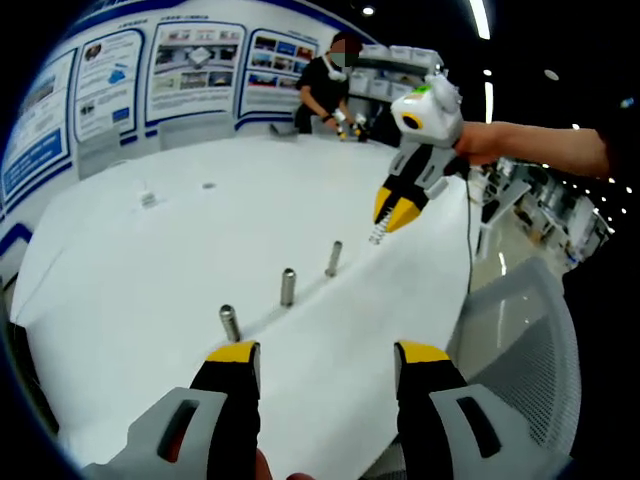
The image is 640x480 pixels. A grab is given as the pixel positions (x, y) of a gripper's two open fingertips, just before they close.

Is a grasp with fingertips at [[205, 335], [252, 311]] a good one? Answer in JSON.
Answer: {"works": true}

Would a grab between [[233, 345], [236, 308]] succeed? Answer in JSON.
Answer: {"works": true}

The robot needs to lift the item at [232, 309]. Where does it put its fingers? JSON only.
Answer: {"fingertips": [[210, 325], [253, 330]]}

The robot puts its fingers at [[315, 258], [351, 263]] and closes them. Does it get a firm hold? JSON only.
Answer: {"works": true}

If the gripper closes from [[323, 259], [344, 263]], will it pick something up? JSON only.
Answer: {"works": true}

